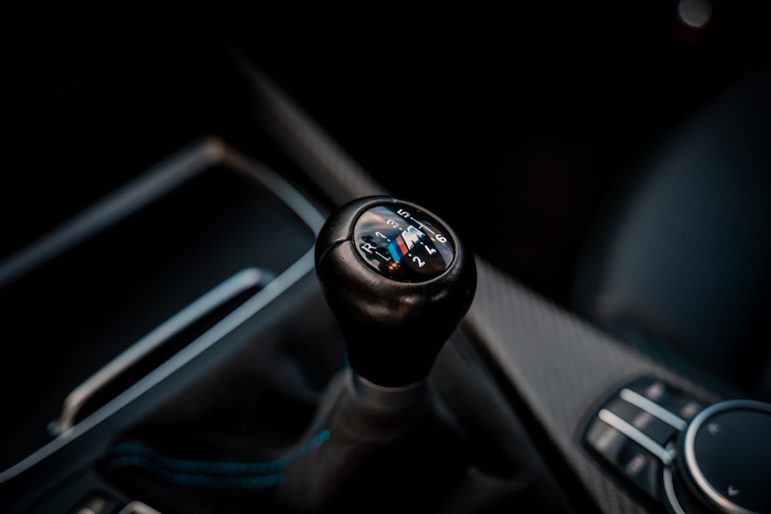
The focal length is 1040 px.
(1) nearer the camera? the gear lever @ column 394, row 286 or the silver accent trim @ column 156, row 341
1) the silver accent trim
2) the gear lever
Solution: 2
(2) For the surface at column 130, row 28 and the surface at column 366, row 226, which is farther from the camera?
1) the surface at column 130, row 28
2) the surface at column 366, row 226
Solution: 1
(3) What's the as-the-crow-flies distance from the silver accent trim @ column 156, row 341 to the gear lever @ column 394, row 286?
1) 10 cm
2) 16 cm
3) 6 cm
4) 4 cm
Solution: 2
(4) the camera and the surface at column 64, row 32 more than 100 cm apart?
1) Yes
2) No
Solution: 2
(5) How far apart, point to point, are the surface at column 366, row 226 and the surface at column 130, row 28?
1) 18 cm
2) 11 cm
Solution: 1
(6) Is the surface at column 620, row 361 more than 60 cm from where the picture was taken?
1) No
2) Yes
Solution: 1
